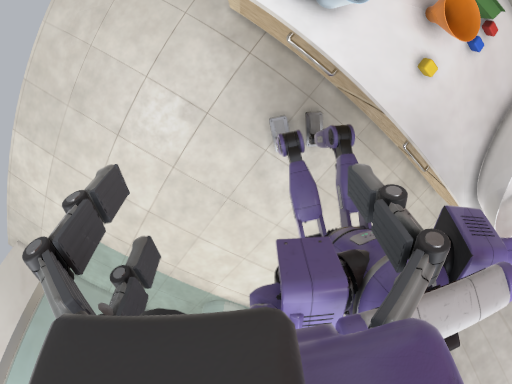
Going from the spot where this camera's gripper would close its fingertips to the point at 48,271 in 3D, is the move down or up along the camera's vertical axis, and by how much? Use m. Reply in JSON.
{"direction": "down", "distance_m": 0.023}

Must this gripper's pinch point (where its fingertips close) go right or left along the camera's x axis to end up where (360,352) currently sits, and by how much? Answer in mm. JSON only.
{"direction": "right", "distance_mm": 26}

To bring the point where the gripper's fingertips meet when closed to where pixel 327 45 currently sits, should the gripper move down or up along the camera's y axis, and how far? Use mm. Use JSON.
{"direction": "up", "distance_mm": 297}

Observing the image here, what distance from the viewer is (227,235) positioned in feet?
6.10

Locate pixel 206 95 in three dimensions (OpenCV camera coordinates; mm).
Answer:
(-264, -516, 1337)

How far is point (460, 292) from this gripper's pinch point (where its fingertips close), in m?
0.37

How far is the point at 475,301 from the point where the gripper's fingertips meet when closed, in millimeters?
390

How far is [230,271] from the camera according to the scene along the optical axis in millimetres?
2066

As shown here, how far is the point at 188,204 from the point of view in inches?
66.92

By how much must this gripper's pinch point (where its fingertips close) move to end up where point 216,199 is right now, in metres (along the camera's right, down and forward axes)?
(-0.245, 0.045, 1.537)

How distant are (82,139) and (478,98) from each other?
1.92 m

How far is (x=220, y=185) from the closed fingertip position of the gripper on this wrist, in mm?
1500

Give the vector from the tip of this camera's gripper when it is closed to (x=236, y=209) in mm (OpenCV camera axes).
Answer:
(-119, 112, 1588)

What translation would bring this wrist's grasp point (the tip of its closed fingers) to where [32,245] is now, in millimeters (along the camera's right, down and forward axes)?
(-80, 18, -76)

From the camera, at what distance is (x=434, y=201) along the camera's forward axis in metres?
1.82

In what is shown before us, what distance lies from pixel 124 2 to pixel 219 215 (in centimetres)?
143.5

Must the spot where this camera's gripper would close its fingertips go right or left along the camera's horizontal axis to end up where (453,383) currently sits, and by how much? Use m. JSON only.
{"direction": "right", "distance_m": 0.040}

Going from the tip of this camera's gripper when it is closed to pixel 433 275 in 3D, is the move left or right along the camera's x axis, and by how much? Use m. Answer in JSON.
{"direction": "right", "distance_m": 0.081}

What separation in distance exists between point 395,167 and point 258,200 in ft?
3.17

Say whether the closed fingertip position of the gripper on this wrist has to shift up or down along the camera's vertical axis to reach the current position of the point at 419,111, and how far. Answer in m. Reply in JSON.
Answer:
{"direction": "up", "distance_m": 0.200}
